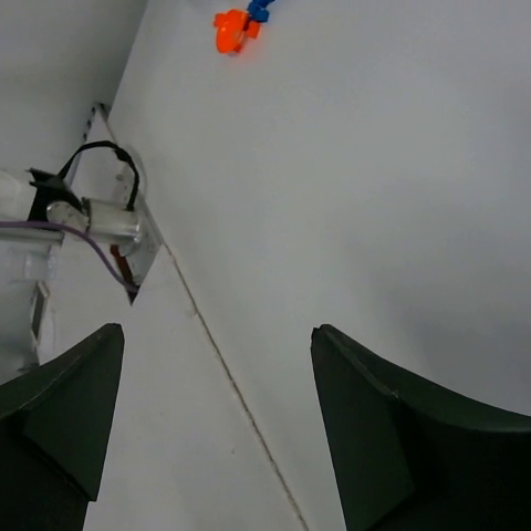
Quick check: fingertips to the small orange lego, along the approach axis, how far in cm? -> 43.2
From the jaws, how far left or right is the small orange lego in cm? -> 1.8 right
